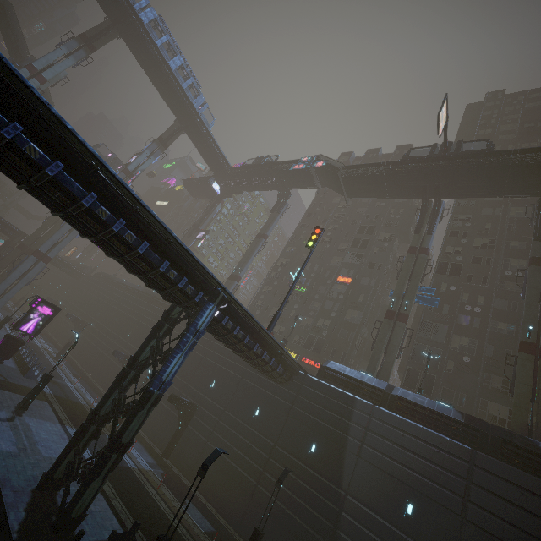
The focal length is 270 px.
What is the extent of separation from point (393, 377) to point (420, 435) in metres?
44.0

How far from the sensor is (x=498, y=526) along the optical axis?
14344mm

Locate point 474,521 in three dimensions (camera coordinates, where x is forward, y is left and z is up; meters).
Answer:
(14.79, -11.16, -13.70)

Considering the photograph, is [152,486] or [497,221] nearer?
[152,486]

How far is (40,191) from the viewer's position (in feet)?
31.2

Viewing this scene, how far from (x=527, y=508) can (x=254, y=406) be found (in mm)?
18063

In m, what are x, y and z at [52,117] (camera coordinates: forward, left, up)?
(8.77, 7.05, 4.97)

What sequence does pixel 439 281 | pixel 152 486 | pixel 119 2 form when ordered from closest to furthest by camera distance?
pixel 152 486 < pixel 439 281 < pixel 119 2

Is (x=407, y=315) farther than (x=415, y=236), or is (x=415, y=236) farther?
(x=415, y=236)

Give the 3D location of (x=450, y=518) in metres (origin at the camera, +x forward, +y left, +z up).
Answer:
(15.37, -10.20, -14.09)

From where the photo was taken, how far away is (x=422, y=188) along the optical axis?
32.6m

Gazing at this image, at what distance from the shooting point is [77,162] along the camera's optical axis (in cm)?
942

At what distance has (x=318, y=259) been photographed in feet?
148

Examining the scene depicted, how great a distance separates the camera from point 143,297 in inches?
1722

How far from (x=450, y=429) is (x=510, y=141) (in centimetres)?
4982

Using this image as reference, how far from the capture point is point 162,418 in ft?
91.0

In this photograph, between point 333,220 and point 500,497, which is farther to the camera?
point 333,220

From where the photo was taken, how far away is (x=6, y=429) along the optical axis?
15.4 m

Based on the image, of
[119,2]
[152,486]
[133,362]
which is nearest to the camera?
[133,362]

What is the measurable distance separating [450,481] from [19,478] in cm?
2280

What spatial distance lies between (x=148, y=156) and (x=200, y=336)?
44.2 m

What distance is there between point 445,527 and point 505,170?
3083 centimetres

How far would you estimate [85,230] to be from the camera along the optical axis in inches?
436
